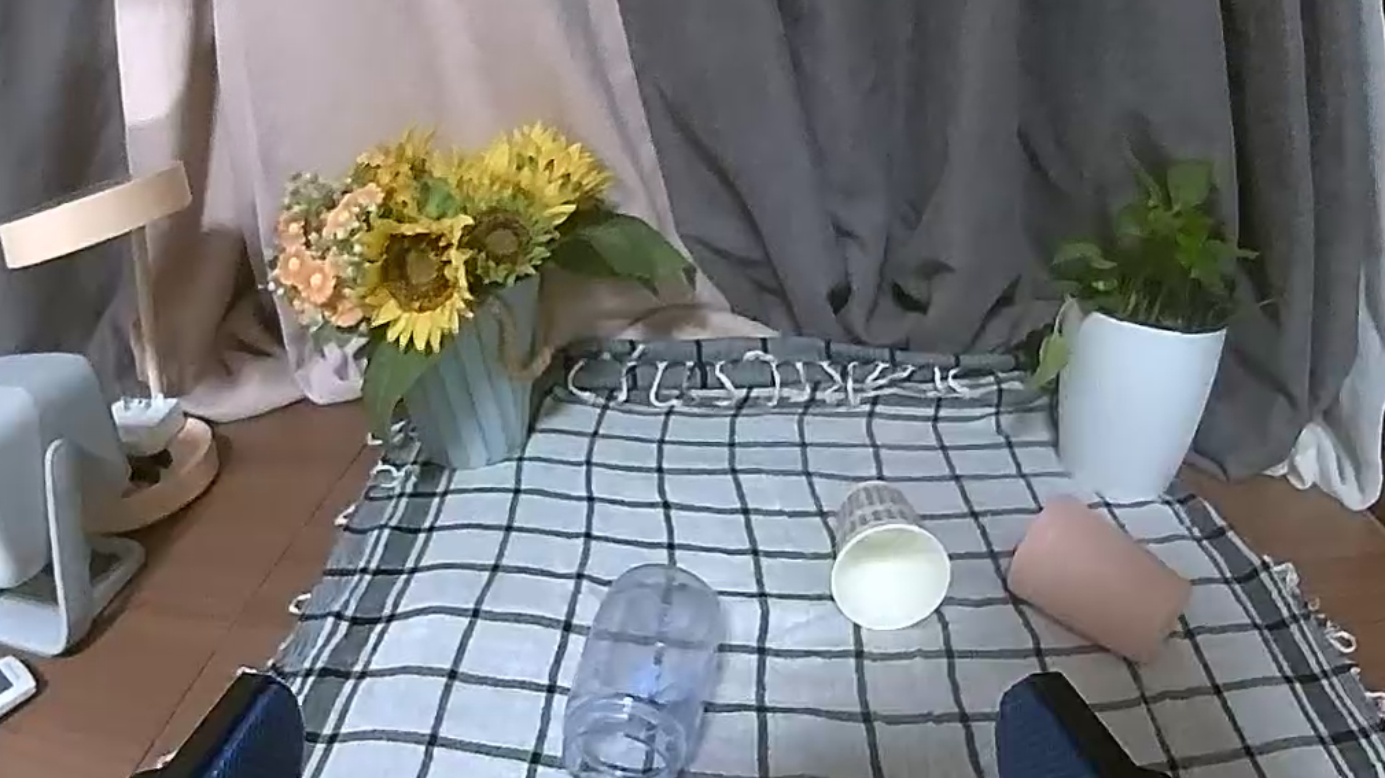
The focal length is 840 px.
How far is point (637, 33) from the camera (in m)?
0.690
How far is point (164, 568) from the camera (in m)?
0.580
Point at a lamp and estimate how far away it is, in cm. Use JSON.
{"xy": [159, 428], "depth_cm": 68.1}
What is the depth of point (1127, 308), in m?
0.566
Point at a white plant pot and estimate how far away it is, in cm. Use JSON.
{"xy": [1135, 384], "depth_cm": 55.3}
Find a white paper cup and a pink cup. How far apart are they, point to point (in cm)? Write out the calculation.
White paper cup: pixel (891, 564), depth: about 48.3 cm
Pink cup: pixel (1074, 564), depth: about 45.7 cm
Difference across the image: about 11.1 cm
Depth difference = 48.3 - 45.7 = 2.6 cm
Distance = sqrt(difference across the image^2 + depth difference^2) = sqrt(11.1^2 + 2.6^2) = 11.4 cm
